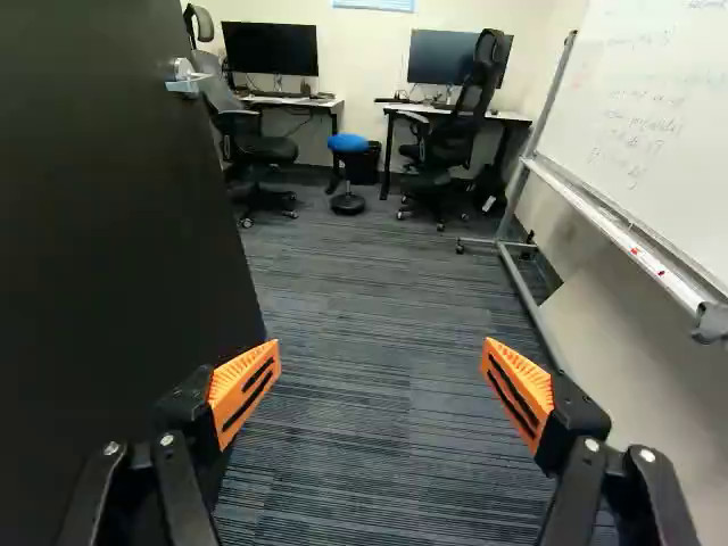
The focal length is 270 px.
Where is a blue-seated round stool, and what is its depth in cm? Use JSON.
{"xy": [345, 145], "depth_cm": 198.1}
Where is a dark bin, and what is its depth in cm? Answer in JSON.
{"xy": [367, 173], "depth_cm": 286.2}
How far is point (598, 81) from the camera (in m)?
1.044
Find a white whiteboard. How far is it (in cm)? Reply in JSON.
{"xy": [638, 122], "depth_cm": 84.2}
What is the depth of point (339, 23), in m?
2.309
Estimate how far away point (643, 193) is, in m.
0.809
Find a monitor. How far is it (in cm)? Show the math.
Position in the image: (266, 48)
Opposite edges: (225, 46), (316, 51)
Apparent size = √((316 − 225)² + (51 − 46)²) = 91 px
Actual size ≈ 79.5 cm
Distance = focal length × actual size / apparent size = 270 × 79.5 / 91 = 235.9 cm
